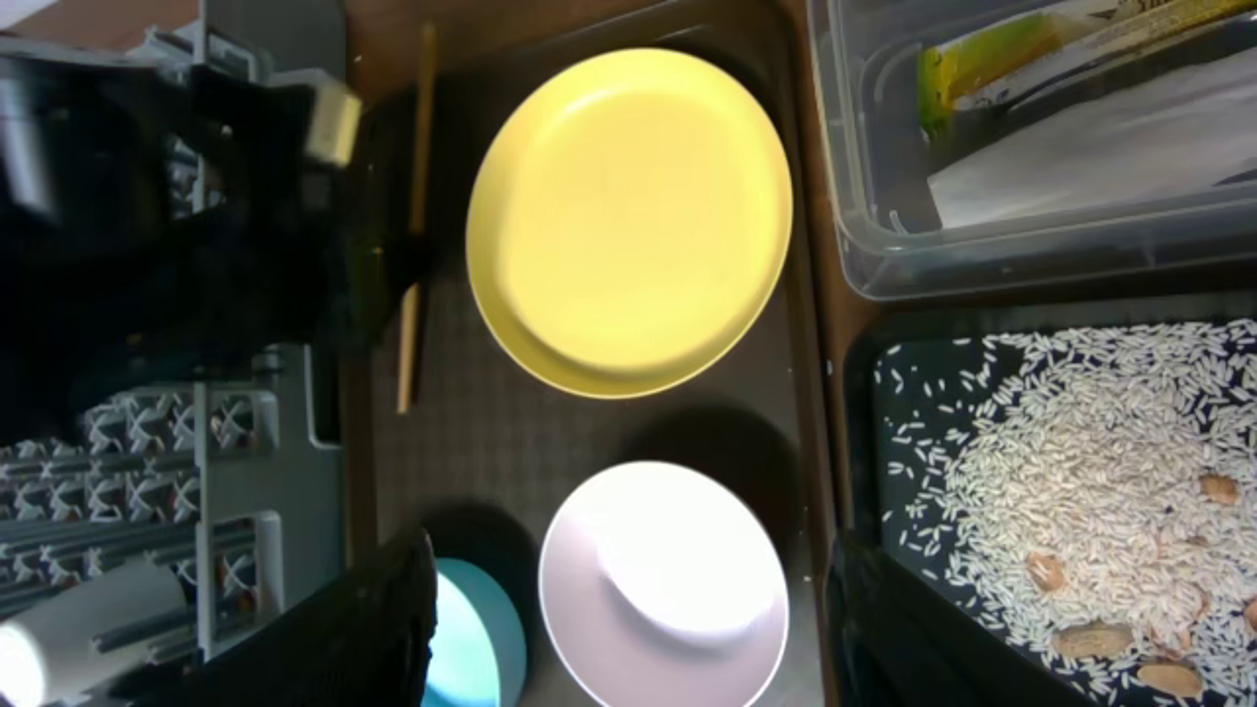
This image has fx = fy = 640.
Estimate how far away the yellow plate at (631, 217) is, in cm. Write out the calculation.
True size ≈ 18.6 cm
Opposite edges: (630, 50), (630, 395)
Size in pixels = 395 − 50 = 345 px
Distance from the camera = focal length × true size ÷ size in pixels = 640 × 18.6 ÷ 345 = 34.5 cm
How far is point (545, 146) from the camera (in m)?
0.371
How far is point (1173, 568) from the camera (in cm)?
24.7
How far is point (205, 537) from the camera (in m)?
0.335
